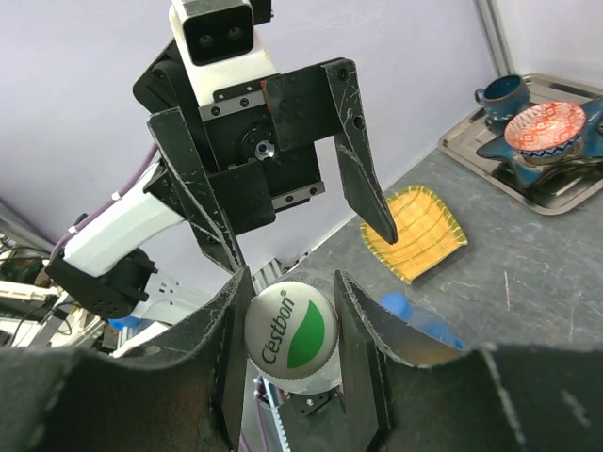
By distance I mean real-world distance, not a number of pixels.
**How distant is the point at (113, 367) from the point at (567, 69)?**
95.3 cm.

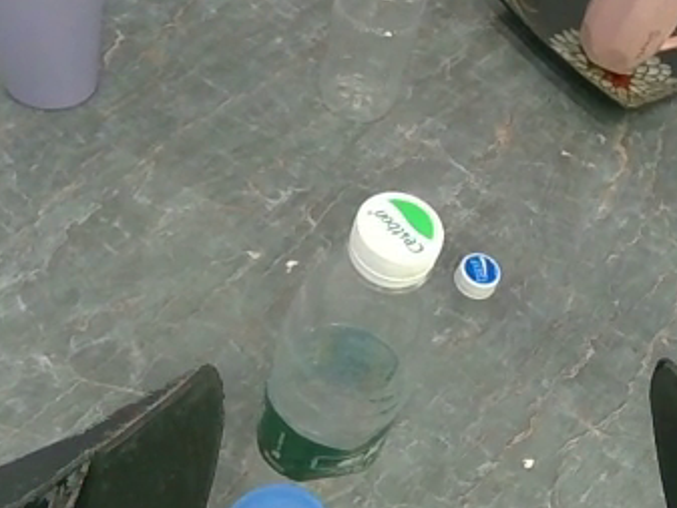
**How distant is the point at (551, 121) from the point at (21, 3)?**
41.3 cm.

